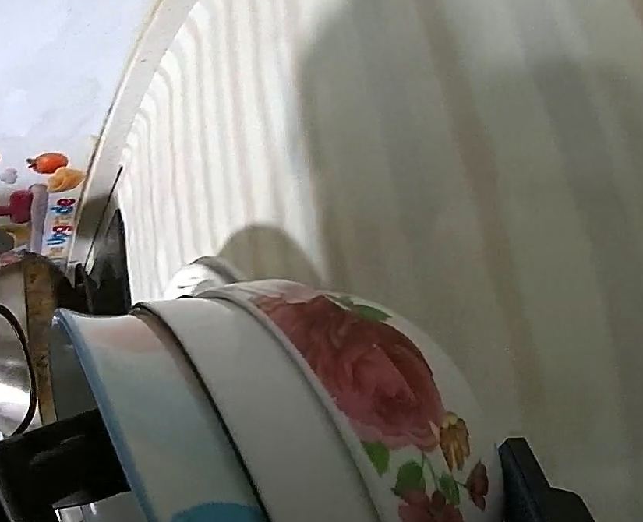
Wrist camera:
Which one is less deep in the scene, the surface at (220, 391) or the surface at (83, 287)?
surface at (220, 391)
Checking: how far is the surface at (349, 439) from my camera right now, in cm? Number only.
7.4
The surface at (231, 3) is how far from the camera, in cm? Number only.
32.0
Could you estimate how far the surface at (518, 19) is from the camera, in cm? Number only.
14.0
